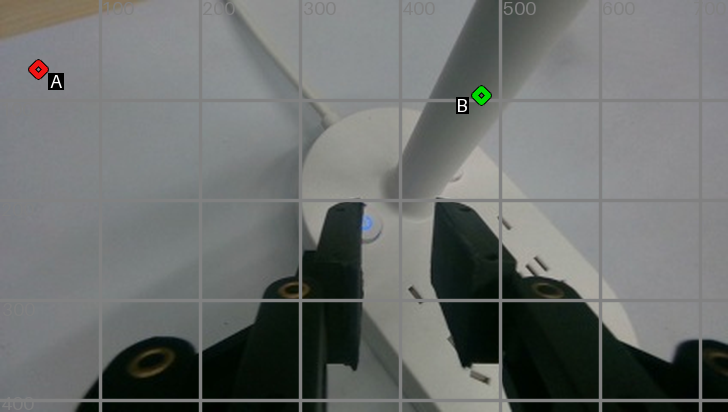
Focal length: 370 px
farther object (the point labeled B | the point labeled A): the point labeled A
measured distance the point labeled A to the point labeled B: 23.7cm
